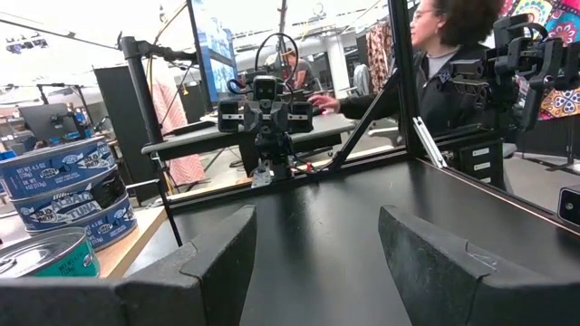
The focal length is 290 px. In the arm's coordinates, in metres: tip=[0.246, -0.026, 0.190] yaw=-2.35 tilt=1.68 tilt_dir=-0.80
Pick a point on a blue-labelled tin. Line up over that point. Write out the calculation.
Blue-labelled tin: at (51, 167)
Spot straight below the gripper: below the picture
Error right in the picture: about -0.205 m
Error up in the picture: about 0.126 m
Picture right, in the arm's axes = (cos(yaw), sin(yaw)) = (cos(-2.35), sin(-2.35)) = (-0.703, -0.711)
Picture up, in the arm's axes = (-sin(yaw), cos(yaw)) = (0.711, -0.703)
Move = error right * picture right + error up * picture up = -0.205 * (-0.703, -0.711) + 0.126 * (0.711, -0.703) = (0.234, 0.057) m
New position = tip + move = (0.246, -0.026) + (0.234, 0.057) = (0.480, 0.031) m
Length of the move = sqrt(0.234^2 + 0.057^2) = 0.241 m
Lined up before the move (within 0.02 m)? 0.241 >= 0.02, so no
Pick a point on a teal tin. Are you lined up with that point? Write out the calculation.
Teal tin: at (55, 254)
Spot straight below the gripper: below the picture
Error right in the picture: about -0.183 m
Error up in the picture: about 0.078 m
Picture right, in the arm's axes = (cos(yaw), sin(yaw)) = (cos(-2.35), sin(-2.35)) = (-0.703, -0.711)
Picture up, in the arm's axes = (-sin(yaw), cos(yaw)) = (0.711, -0.703)
Move = error right * picture right + error up * picture up = -0.183 * (-0.703, -0.711) + 0.078 * (0.711, -0.703) = (0.184, 0.075) m
New position = tip + move = (0.246, -0.026) + (0.184, 0.075) = (0.430, 0.049) m
Length of the move = sqrt(0.184^2 + 0.075^2) = 0.199 m
Lined up (within 0.02 m)? 0.199 >= 0.02, so no
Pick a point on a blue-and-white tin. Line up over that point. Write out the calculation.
Blue-and-white tin: at (107, 225)
Spot straight below the gripper: below the picture
Error right in the picture: about -0.191 m
Error up in the picture: about 0.144 m
Picture right, in the arm's axes = (cos(yaw), sin(yaw)) = (cos(-2.35), sin(-2.35)) = (-0.703, -0.711)
Picture up, in the arm's axes = (-sin(yaw), cos(yaw)) = (0.711, -0.703)
Move = error right * picture right + error up * picture up = -0.191 * (-0.703, -0.711) + 0.144 * (0.711, -0.703) = (0.237, 0.035) m
New position = tip + move = (0.246, -0.026) + (0.237, 0.035) = (0.483, 0.009) m
Length of the move = sqrt(0.237^2 + 0.035^2) = 0.240 m
Lined up before the move (within 0.02 m)? 0.240 >= 0.02, so no
